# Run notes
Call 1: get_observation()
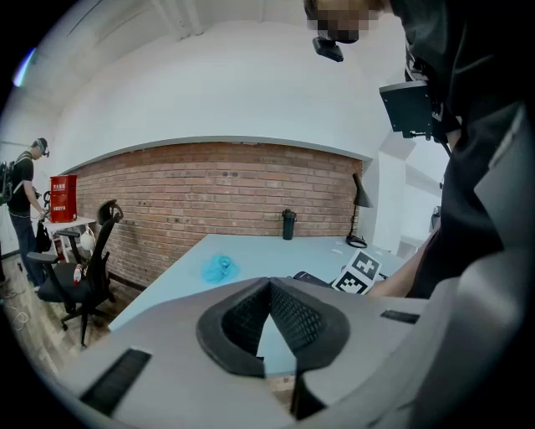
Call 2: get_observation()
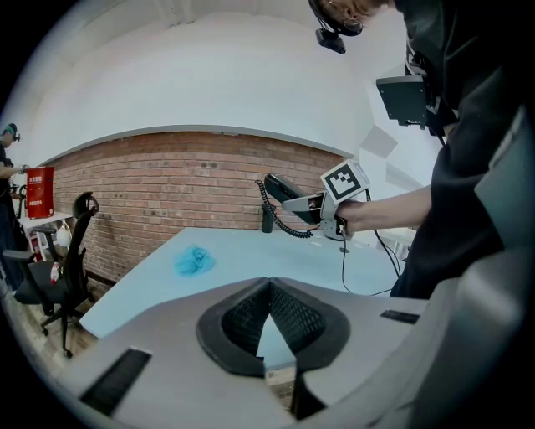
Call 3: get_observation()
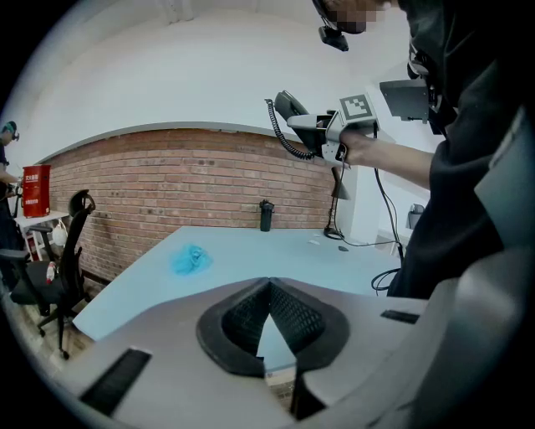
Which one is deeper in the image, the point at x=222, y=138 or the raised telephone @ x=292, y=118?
point at x=222, y=138
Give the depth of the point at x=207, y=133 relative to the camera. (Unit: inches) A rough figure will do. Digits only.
29
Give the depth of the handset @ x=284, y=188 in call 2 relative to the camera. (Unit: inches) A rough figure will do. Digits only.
13
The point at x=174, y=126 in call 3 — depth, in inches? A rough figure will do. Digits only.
24
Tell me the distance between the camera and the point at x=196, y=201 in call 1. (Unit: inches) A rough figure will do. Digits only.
33
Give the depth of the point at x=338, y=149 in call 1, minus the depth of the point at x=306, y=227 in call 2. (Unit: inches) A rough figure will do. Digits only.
-10
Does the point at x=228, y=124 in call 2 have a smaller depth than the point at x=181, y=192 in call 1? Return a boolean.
true
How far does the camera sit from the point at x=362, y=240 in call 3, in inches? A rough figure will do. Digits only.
37
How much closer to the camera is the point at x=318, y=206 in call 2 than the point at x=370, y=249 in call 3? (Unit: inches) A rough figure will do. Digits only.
15
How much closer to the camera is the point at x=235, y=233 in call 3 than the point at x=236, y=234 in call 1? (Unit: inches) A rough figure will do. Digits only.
5
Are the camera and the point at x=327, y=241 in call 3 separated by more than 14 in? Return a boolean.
true
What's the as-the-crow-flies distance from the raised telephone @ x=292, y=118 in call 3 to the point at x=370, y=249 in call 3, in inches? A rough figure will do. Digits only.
32
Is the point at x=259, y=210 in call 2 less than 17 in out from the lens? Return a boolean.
false
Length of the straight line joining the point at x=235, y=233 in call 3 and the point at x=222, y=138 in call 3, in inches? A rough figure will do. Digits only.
26
